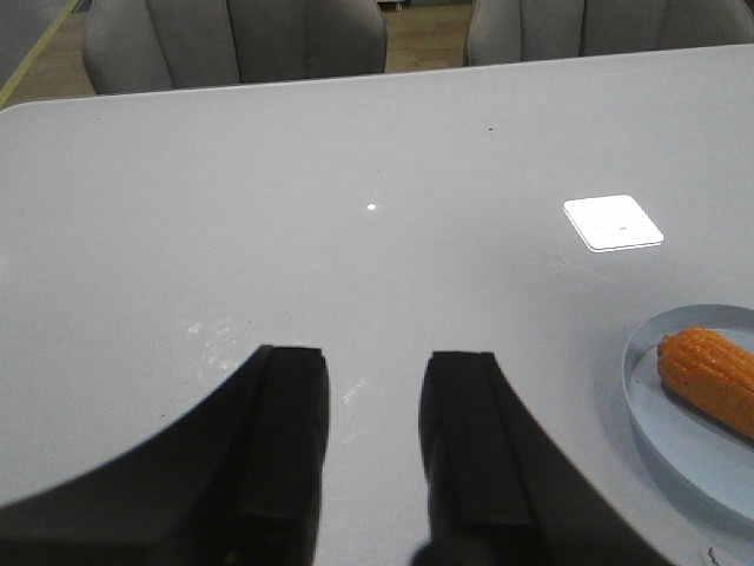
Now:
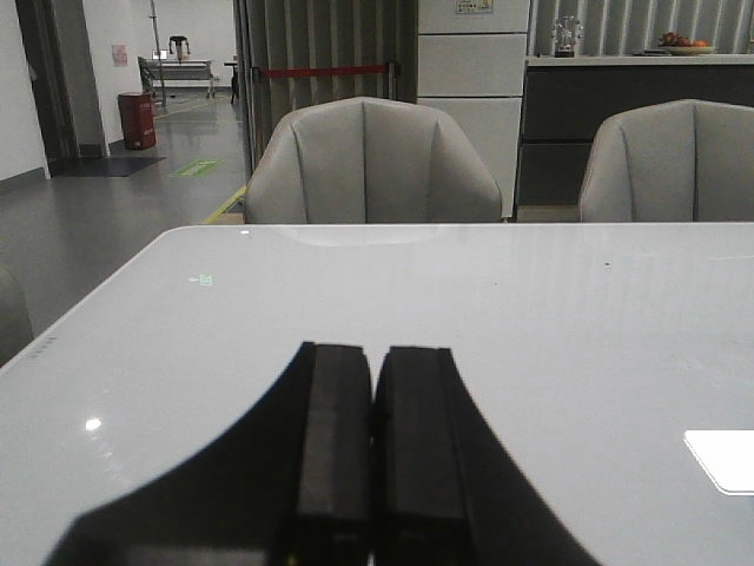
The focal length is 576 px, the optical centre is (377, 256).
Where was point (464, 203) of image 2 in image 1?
[346, 35]
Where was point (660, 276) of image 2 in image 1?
[542, 140]
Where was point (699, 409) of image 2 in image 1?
[564, 315]
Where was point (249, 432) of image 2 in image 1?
on the gripper
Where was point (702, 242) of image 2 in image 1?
[585, 85]
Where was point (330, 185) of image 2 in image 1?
[188, 20]
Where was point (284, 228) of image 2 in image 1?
[140, 96]
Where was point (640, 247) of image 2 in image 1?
[525, 97]
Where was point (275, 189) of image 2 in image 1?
[120, 34]
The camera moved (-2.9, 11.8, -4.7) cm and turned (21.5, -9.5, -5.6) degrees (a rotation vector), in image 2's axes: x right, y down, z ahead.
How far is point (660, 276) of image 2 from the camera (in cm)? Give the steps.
Match in image 1: (542, 140)
Lens distortion: small
Corrected for the turn = (542, 140) rotated by (-21.5, 9.5, 5.6) degrees = (653, 381)
Disparity in y = 381 - 276 = 105 px
Pixels from centre = 381 - 256 = 125 px
Depth = (focal length * move down - pixels from centre * move ahead) / disparity = (576 * 11.8 - 125 * (-4.7)) / 105 = (6796.8 - (-587.5)) / 105 = 7384.3 / 105 = 70.3 cm
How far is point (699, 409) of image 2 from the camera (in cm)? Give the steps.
Match in image 1: (564, 315)
Lens distortion: small
Corrected for the turn = (564, 315) rotated by (-21.5, 9.5, 5.6) degrees = (691, 598)
Disparity in y = 598 - 409 = 189 px
Pixels from centre = 598 - 256 = 342 px
Depth = (focal length * move down - pixels from centre * move ahead) / disparity = (576 * 11.8 - 342 * (-4.7)) / 189 = (6796.8 - (-1607.4)) / 189 = 8404.2 / 189 = 44.5 cm
